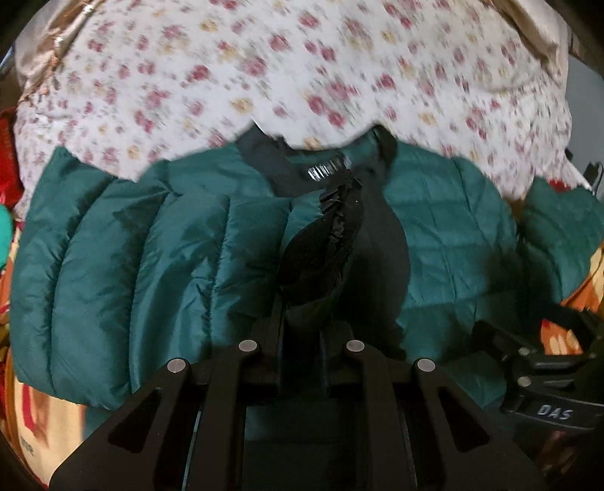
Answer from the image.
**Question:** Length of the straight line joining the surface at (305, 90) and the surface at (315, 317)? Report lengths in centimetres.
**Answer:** Looks like 26.8 cm.

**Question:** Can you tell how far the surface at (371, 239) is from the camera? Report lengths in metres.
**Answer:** Close to 0.187 m.

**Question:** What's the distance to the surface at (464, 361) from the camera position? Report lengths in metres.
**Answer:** 0.133 m.

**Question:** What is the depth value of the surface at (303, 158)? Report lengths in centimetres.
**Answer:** Its depth is about 22.4 cm.

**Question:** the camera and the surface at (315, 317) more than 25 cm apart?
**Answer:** No.

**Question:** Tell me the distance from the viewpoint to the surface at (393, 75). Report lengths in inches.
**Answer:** Roughly 9.7 in.

